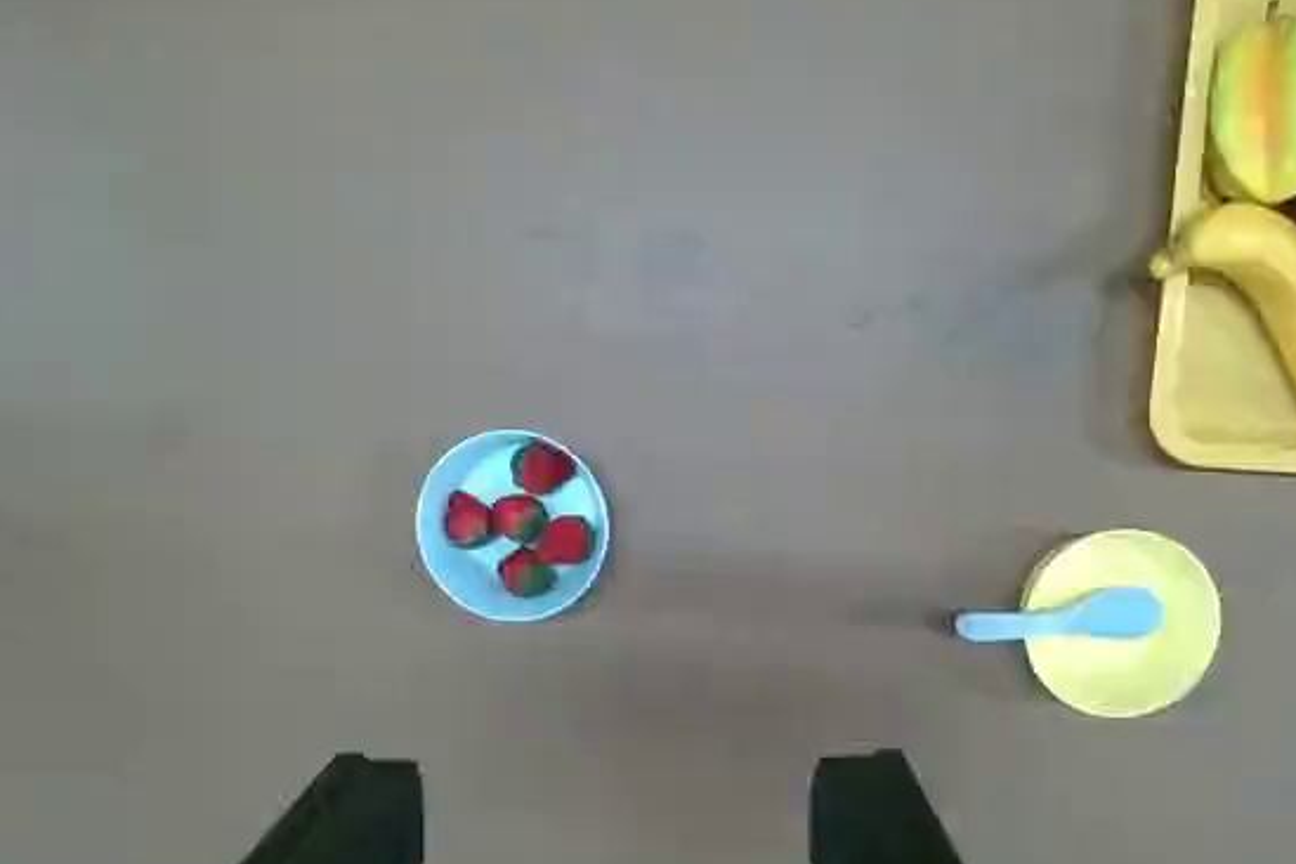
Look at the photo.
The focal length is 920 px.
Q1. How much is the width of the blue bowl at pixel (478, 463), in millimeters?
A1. It measures about 118mm.

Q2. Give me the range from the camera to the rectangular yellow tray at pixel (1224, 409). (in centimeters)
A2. The camera is 58.5cm from the rectangular yellow tray at pixel (1224, 409).

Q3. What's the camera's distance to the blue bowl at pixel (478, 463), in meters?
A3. I'd estimate 0.586m.

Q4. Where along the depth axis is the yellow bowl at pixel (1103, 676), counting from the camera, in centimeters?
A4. About 58.8cm from the camera.

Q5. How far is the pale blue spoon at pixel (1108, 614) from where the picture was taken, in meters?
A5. 0.578m from the camera.

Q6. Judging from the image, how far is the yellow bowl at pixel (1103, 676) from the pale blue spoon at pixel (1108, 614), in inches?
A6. They're about 1.7in apart.

